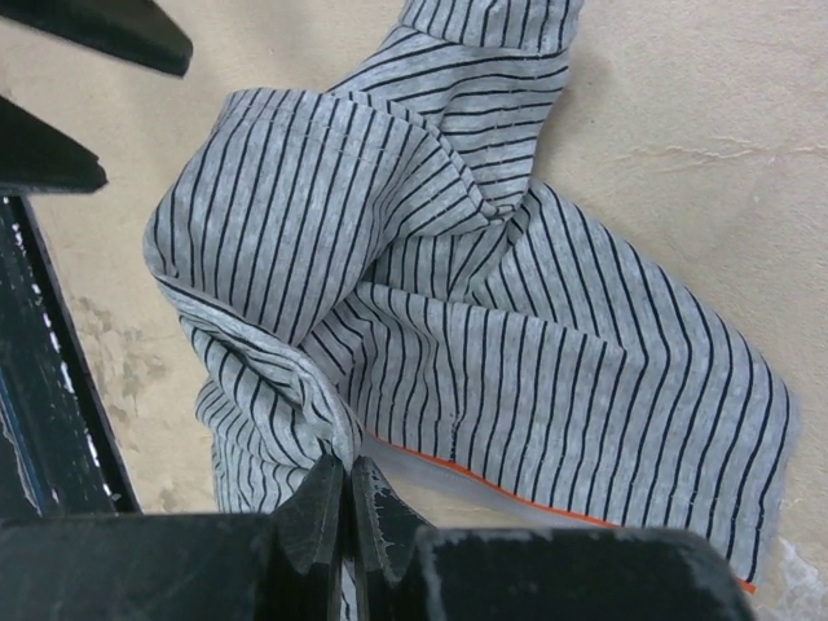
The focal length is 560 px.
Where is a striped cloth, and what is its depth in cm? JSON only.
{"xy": [418, 309], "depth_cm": 19.7}
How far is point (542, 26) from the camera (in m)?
0.168
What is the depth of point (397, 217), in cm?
19.7
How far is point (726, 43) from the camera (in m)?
0.176
